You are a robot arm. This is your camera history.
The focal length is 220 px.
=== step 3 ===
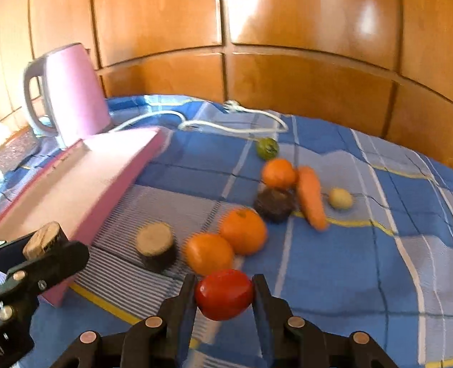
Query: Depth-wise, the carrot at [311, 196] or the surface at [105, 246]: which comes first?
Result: the surface at [105, 246]
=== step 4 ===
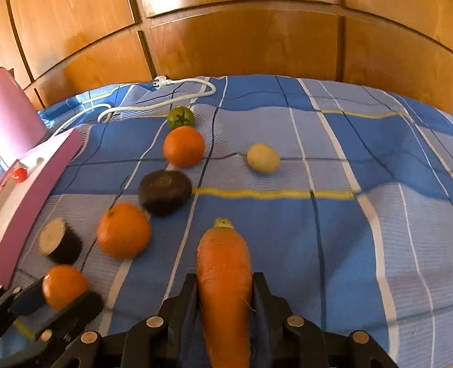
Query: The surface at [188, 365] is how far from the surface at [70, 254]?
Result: 4.9 in
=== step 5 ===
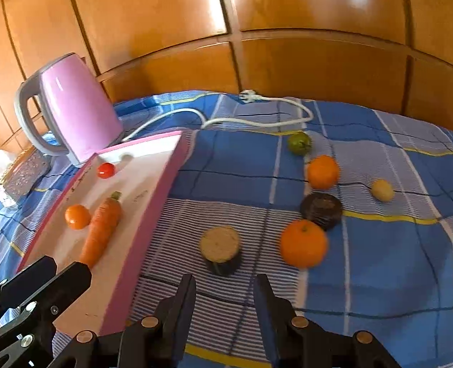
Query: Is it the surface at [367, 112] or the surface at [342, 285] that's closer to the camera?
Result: the surface at [342, 285]
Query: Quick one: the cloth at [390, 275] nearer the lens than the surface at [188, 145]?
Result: yes
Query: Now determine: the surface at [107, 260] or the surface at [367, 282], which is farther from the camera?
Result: the surface at [107, 260]
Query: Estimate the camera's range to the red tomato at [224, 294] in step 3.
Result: 3.7 in
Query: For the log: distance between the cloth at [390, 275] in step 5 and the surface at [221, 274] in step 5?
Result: 5.9 in
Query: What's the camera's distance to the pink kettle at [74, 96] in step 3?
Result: 13.9 in
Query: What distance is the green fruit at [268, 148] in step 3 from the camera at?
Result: 11.9 in
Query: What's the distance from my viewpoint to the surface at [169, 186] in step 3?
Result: 10.5 in
